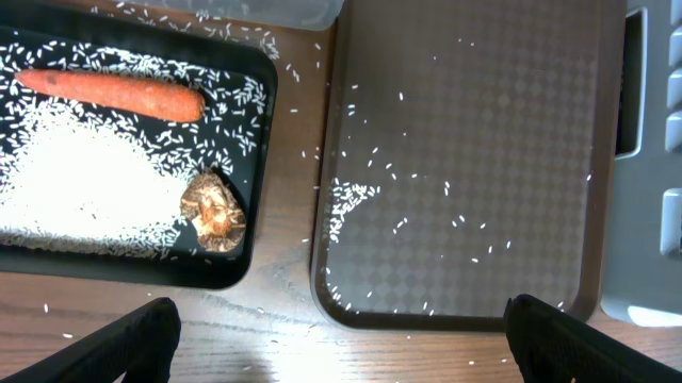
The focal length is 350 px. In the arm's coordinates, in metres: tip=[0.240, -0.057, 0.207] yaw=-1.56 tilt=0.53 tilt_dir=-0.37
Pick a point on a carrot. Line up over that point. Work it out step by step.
Carrot: pixel (150, 97)
Spot straight below the gripper: (290, 236)
Gap right in the image ≈ -0.109 m
Gap up in the image ≈ 0.108 m
Image right, in the arm's axes = (cos(yaw), sin(yaw)) = (cos(-1.56), sin(-1.56)) = (0.011, -1.000)
Image up, in the arm's axes = (-sin(yaw), cos(yaw)) = (1.000, 0.011)
Move = gap right · image right + gap up · image up = -0.109 · (0.011, -1.000) + 0.108 · (1.000, 0.011) = (0.107, 0.110) m
Target = tip + move = (0.240, -0.057) + (0.107, 0.110) = (0.347, 0.053) m
Length of the move = √(0.107² + 0.110²) = 0.153 m
Lined up already (within 0.02 m)? 0.153 ≥ 0.02, so no
